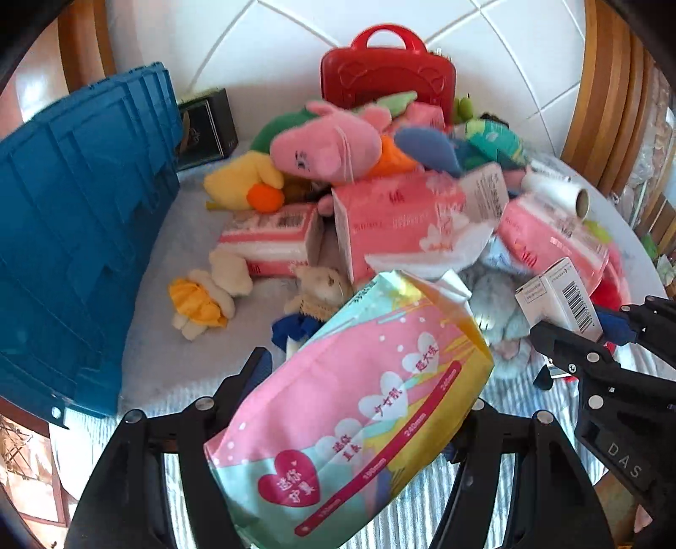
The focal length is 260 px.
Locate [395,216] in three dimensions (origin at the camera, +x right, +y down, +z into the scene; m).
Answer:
(0.048, -0.049, 0.201)

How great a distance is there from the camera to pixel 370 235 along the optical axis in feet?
0.677

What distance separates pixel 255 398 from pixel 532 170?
0.396 m

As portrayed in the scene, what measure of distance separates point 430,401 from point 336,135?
9.03 inches

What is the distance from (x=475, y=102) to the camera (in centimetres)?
56.6

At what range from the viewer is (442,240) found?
8.03 inches

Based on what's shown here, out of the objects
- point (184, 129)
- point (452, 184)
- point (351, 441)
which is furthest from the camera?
point (184, 129)

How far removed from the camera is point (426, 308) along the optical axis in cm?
8.7

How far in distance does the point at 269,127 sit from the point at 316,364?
318mm

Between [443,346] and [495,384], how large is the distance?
20.2cm

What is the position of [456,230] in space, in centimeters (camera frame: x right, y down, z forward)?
(10.3, -4.0, 20.3)

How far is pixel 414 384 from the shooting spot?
0.073 m

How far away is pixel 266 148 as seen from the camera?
28.4 centimetres

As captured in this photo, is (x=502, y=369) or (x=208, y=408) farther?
(x=502, y=369)

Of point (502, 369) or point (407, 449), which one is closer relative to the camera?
point (407, 449)

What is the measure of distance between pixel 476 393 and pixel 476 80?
2.736 ft

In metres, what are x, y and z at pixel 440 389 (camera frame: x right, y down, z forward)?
(0.033, 0.036, 0.073)

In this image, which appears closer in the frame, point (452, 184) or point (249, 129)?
point (452, 184)

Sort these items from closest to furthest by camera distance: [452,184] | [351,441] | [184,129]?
1. [351,441]
2. [452,184]
3. [184,129]

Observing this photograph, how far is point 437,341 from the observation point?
8.0cm

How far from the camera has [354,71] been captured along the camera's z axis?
1.331ft

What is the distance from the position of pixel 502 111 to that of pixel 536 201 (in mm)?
685

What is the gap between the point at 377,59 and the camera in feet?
1.262
